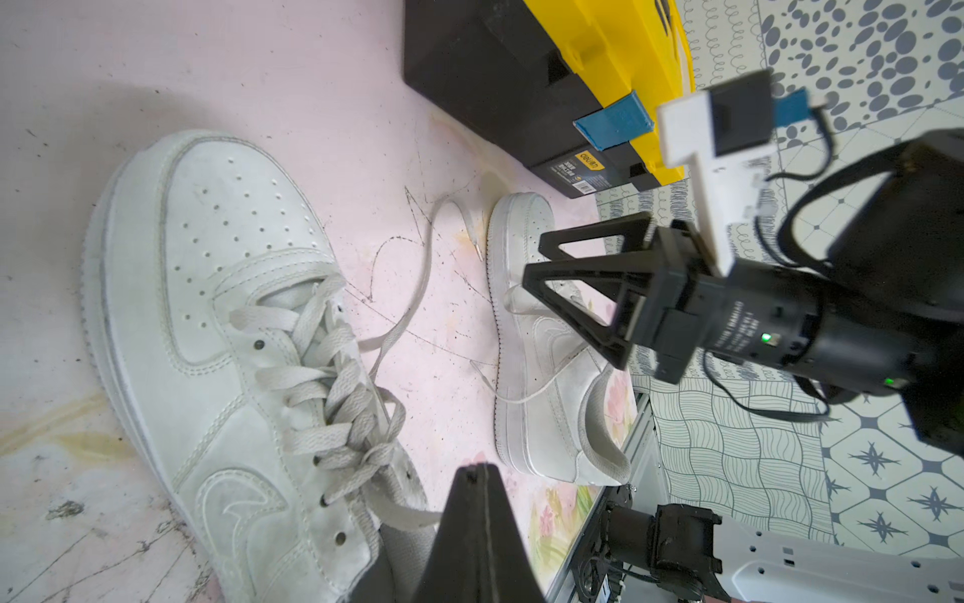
hand lined up w/ the shoe at pixel (249, 405) to within 4 centimeters?
(A) No (B) Yes
=> (A)
Approach-axis distance from fingertips to the shoe at pixel (249, 405), please.
(A) 4.3 centimeters (B) 2.1 centimeters
=> (A)
